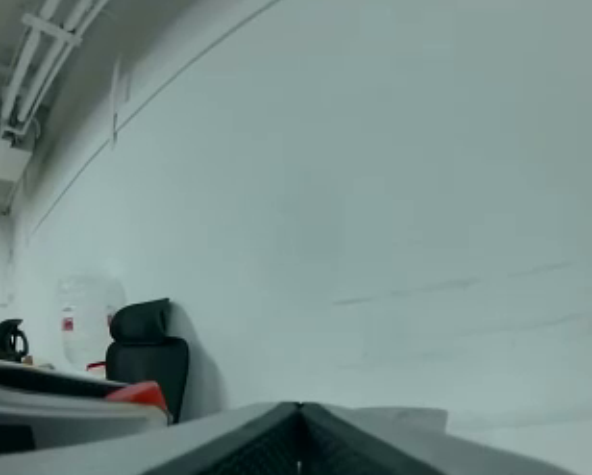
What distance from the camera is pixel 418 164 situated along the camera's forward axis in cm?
63.0

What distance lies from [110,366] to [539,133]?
5.248 feet

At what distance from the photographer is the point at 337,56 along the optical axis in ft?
2.524

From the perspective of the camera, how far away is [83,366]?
106.7cm

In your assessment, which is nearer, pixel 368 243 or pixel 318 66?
pixel 368 243

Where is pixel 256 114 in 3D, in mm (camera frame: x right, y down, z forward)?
(-127, -398, 903)

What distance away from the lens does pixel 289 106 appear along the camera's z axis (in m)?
0.838

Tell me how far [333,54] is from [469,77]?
389 millimetres

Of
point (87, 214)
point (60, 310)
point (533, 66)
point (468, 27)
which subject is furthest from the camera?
point (87, 214)

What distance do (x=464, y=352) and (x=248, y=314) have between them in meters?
0.587

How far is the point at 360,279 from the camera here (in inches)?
26.60

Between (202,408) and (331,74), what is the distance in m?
1.181

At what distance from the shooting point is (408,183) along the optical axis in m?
0.637

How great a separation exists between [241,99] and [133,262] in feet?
2.797

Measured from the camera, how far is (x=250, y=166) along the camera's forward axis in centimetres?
89.2

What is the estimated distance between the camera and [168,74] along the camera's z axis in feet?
4.082

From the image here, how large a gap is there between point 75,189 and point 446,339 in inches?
91.74

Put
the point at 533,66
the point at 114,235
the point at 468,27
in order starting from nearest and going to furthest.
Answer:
the point at 533,66, the point at 468,27, the point at 114,235

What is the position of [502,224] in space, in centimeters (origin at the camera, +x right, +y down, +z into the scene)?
(42.5, -3.3, 52.3)

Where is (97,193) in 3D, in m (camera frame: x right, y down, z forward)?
(-1.187, -0.277, 1.545)

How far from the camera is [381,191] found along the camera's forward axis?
670 mm

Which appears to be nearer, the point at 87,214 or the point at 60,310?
the point at 60,310

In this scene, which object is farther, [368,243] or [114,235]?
[114,235]
